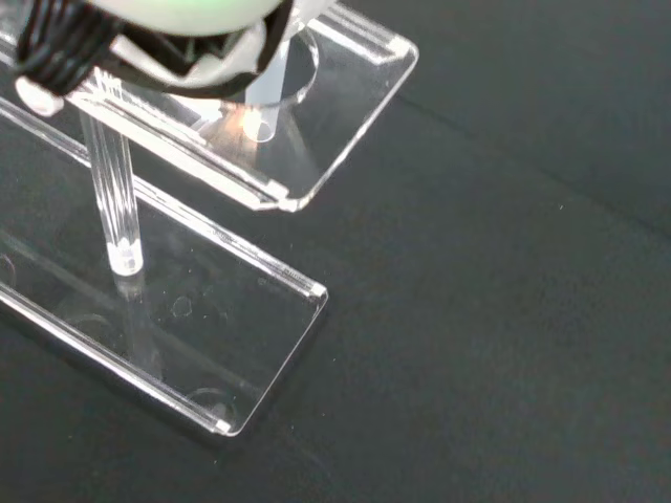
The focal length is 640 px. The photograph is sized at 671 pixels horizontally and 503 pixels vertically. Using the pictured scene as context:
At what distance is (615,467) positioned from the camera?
34.4 cm

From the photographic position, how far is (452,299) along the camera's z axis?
0.378 meters

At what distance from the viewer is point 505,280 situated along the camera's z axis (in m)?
0.393

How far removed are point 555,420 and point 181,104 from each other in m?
0.273

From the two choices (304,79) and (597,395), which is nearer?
(304,79)

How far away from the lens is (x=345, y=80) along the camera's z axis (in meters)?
0.190

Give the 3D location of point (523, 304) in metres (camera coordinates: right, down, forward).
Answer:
(0.111, 0.031, 0.386)

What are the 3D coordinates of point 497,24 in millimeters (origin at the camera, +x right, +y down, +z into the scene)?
(128, -185, 521)

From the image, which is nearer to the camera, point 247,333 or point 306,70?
point 306,70

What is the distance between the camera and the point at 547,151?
459 millimetres

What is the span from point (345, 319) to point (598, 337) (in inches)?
6.05

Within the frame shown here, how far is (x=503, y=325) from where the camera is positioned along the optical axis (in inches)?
14.79

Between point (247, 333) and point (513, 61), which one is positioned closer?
point (247, 333)

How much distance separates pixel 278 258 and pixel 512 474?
6.70 inches

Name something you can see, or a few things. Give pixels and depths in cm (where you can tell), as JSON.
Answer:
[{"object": "base plate", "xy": [211, 347], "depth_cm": 33.2}, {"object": "funnel stem", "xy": [266, 100]}]

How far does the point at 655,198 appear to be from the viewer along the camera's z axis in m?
0.455

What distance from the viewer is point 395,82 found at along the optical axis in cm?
19.4

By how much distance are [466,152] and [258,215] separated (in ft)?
0.511
